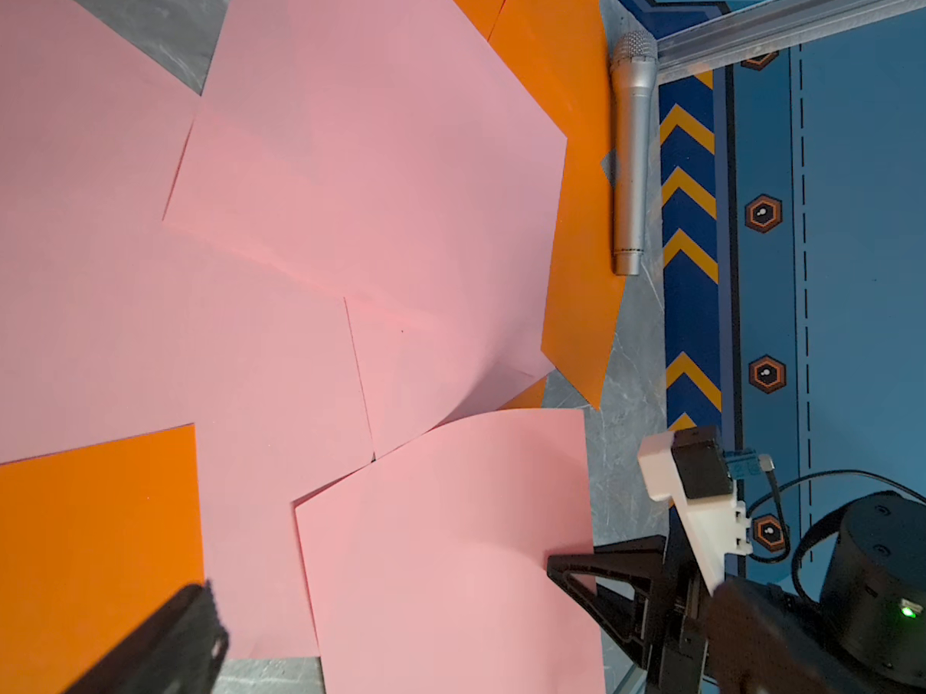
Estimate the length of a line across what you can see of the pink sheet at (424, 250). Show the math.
Physical size ≈ 30.4 cm
Edges: (228, 12), (532, 381)
Size in the image = √((532 − 228)² + (381 − 12)²) = 478 px
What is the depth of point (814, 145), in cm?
63.3
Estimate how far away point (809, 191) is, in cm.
63.7
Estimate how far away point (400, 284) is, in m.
0.313
